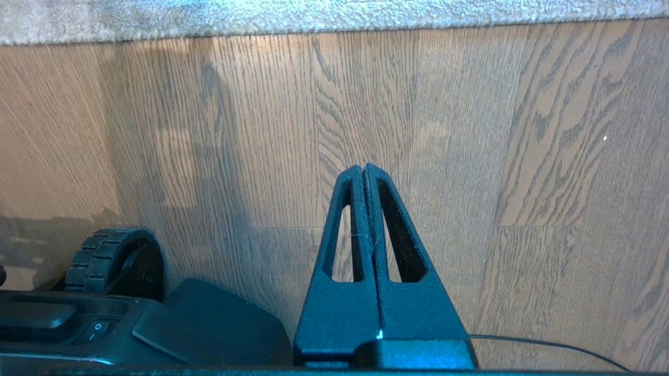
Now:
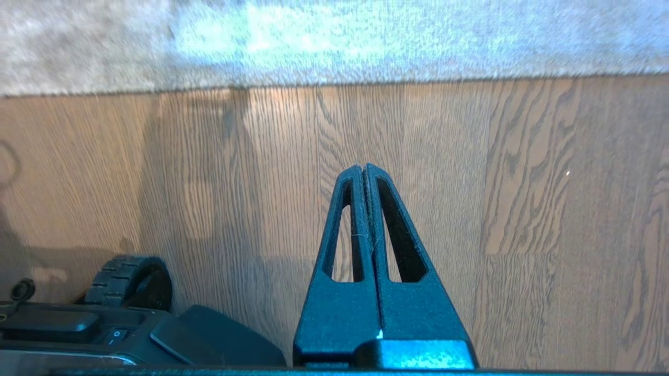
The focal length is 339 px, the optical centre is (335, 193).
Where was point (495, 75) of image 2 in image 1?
[534, 18]
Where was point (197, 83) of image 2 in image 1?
[167, 30]
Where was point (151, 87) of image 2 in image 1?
[111, 36]
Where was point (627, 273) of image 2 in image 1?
[653, 245]
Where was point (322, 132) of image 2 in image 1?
[320, 90]
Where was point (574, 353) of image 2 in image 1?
[582, 322]
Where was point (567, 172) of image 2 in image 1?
[605, 137]
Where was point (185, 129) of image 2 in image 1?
[159, 87]
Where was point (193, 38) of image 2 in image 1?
out of view
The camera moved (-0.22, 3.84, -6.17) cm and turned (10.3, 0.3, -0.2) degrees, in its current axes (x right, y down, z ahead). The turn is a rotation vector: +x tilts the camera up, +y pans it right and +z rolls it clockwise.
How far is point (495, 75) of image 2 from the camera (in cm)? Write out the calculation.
In image 1: (534, 18)
Lens distortion: small
Corrected for the turn = (534, 18) rotated by (-10.3, -0.3, 0.2) degrees = (518, 90)
Shift in x = 518 - 495 = 23 px
Pixels from centre = 518 - 335 = 183 px
Depth = (focal length * move right - pixels from centre * move ahead) / shift = (339 * (-0.22) - 183 * (-6.17)) / 23 = (-74.58 - (-1129.11)) / 23 = 1054.53 / 23 = 45.8 cm
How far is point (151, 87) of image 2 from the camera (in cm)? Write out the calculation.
In image 1: (111, 36)
Lens distortion: small
Corrected for the turn = (111, 36) rotated by (-10.3, -0.3, 0.2) degrees = (123, 104)
Shift in x = 123 - 151 = -28 px
Pixels from centre = 123 - 335 = -212 px
Depth = (focal length * move right - pixels from centre * move ahead) / shift = (339 * (-0.22) - (-212) * (-6.17)) / (-28) = (-74.58 - 1308.04) / (-28) = -1382.62 / (-28) = 49.4 cm
